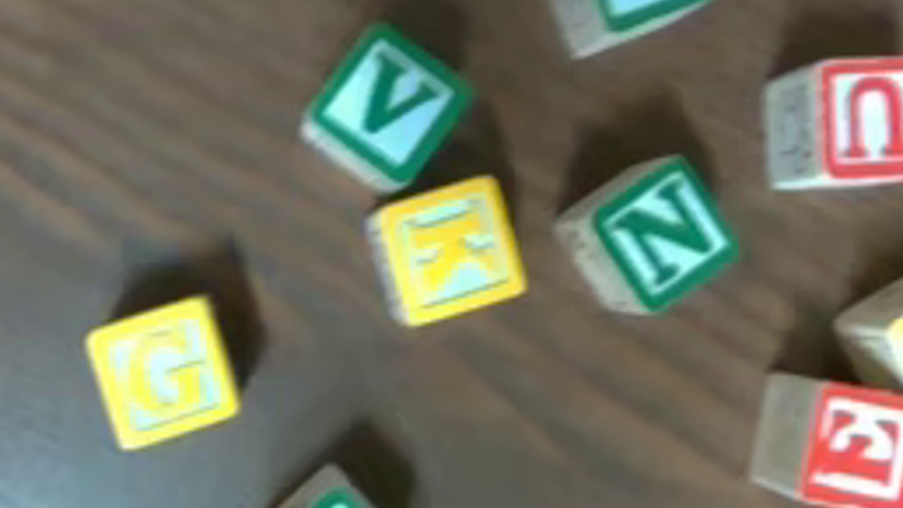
Since the yellow block at pixel x=155, y=352 won't move, the yellow-topped cube at pixel x=442, y=239 must go to the left in the image to meet it.
Compared with the green-framed cube at pixel x=386, y=106, the yellow block at pixel x=155, y=352 sits to the left in the photo.
Considering only the image's vertical axis, the way the green-framed cube at pixel x=386, y=106 lies from the yellow block at pixel x=155, y=352 is up.
The vertical direction in the picture that takes the green-framed cube at pixel x=386, y=106 to the yellow-topped cube at pixel x=442, y=239 is down.
